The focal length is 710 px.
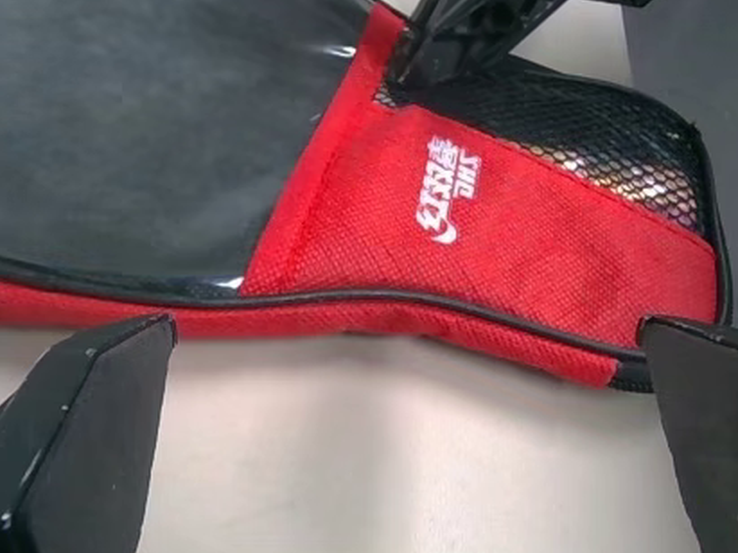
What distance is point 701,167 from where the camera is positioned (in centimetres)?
24.1

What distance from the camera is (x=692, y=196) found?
233mm

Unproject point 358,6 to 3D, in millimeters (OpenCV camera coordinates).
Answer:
(-4, -90, 235)

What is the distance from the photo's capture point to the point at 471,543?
15.8 centimetres

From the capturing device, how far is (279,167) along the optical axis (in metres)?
0.195

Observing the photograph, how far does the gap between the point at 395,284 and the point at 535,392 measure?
0.045m

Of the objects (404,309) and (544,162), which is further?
(544,162)

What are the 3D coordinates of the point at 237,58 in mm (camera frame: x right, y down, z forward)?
(-40, -67, 216)

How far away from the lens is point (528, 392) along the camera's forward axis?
0.596 ft

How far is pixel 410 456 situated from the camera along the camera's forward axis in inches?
6.57

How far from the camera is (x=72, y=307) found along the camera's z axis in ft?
0.500

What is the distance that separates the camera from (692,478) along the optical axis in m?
0.089

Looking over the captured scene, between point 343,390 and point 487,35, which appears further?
point 487,35

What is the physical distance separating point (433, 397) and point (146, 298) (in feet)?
0.238

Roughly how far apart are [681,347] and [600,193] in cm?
14.0

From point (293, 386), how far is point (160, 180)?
6.4 centimetres

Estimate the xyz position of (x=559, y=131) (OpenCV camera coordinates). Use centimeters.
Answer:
(6.4, -4.9, 23.8)

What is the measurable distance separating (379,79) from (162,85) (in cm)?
6.9

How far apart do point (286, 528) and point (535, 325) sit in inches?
3.09

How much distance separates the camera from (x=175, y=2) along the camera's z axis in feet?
0.723

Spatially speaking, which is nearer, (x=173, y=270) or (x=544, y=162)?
(x=173, y=270)
